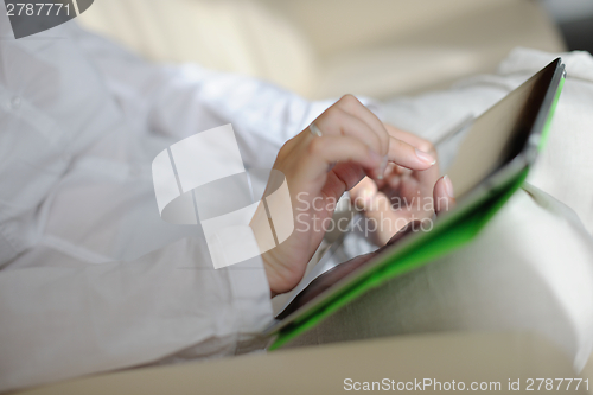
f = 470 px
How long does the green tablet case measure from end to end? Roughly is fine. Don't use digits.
Eight inches

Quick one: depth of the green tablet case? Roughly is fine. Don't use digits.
Ten inches

